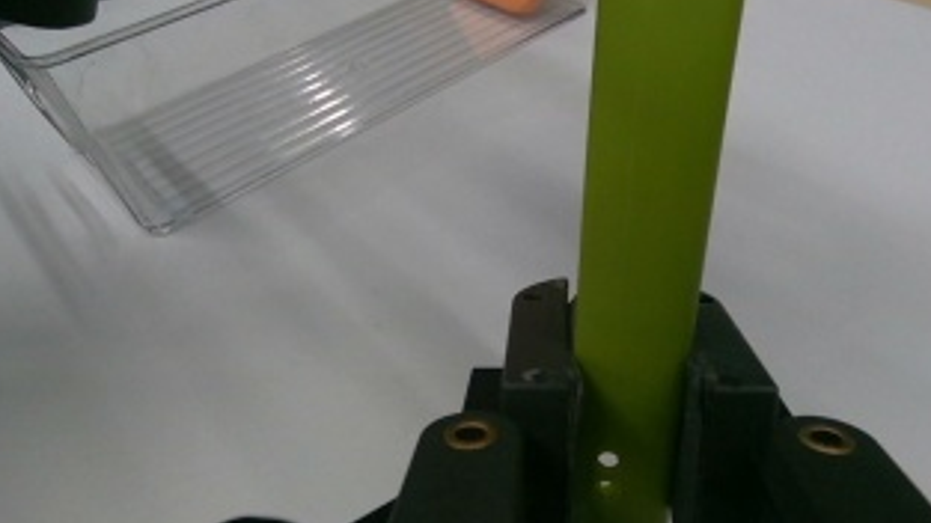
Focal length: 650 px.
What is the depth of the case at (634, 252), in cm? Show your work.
Physical size: about 1.4 cm
Opposite edges: (581, 244), (702, 262)
Size in the image = sqrt((702 - 581)^2 + (262 - 244)^2) = 122 px
Distance = focal length * physical size / size in the image = 650 * 1.4 / 122 = 7.5 cm
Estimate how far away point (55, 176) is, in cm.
28.2
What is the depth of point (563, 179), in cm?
25.9
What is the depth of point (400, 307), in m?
0.217
